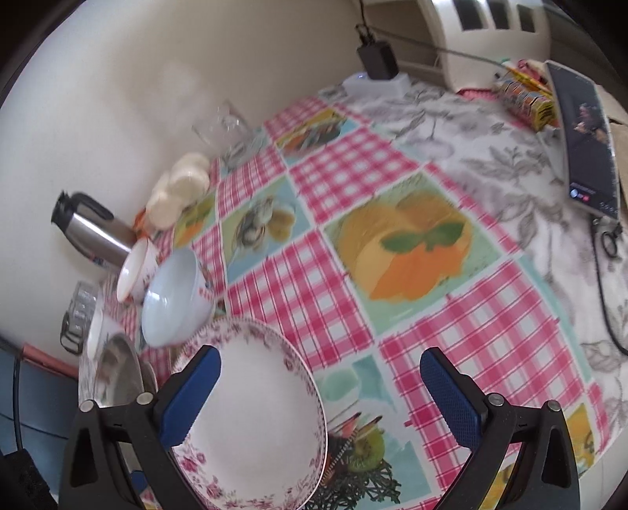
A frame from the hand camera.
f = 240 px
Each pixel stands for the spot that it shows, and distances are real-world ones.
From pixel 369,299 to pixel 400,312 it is 2.6cm.
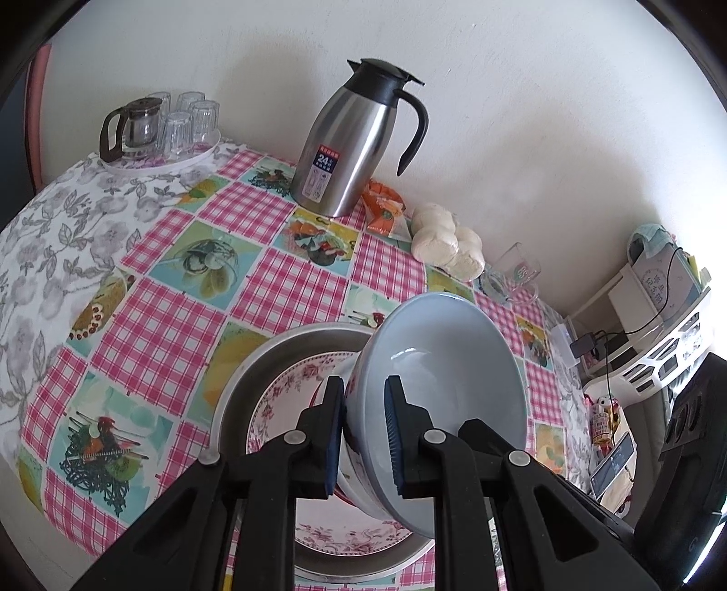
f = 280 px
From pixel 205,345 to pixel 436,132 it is 53.8cm.
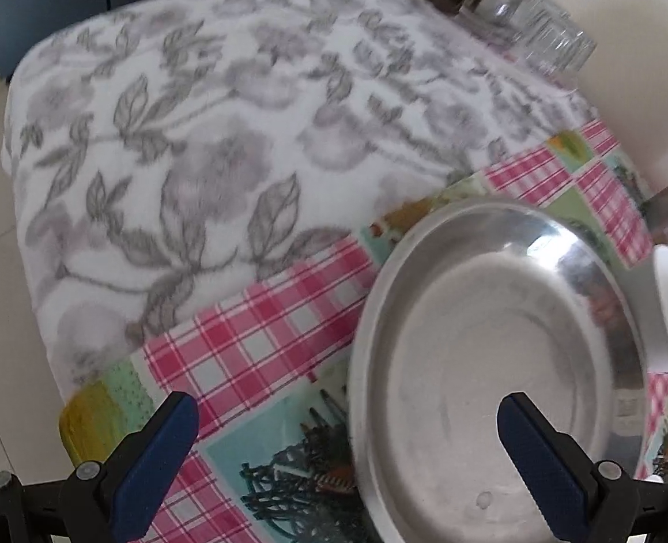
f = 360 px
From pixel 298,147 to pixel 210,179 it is 5.8cm.
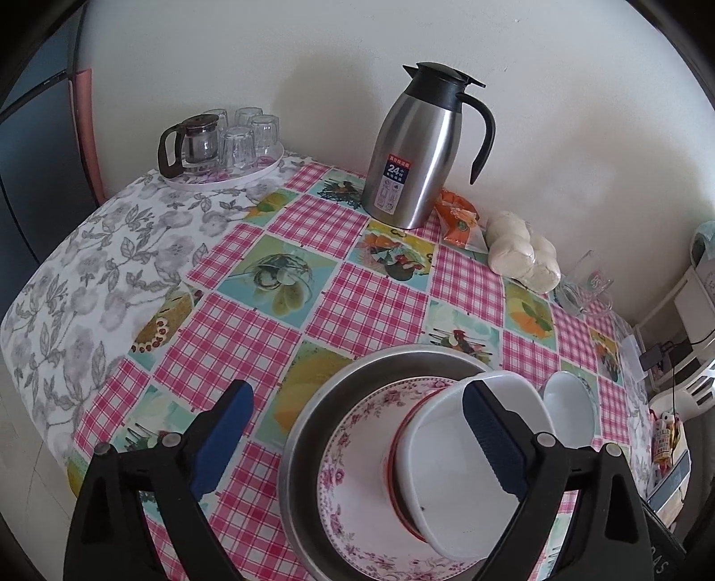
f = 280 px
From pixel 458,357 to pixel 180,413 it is 26.5cm.
